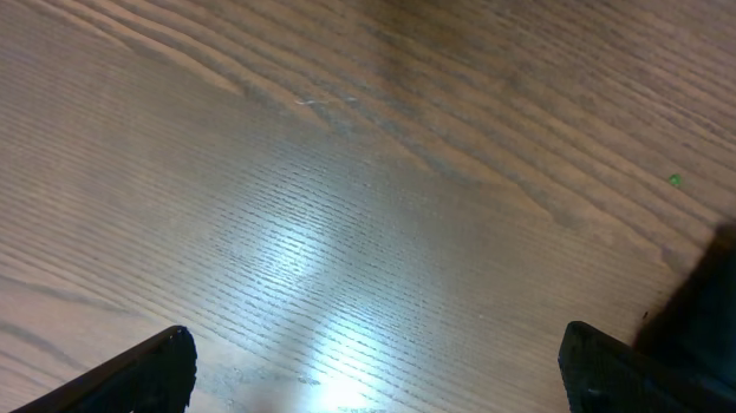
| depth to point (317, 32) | 24 cm |
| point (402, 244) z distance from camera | 27 cm |
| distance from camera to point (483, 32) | 23 cm |
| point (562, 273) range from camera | 27 cm |
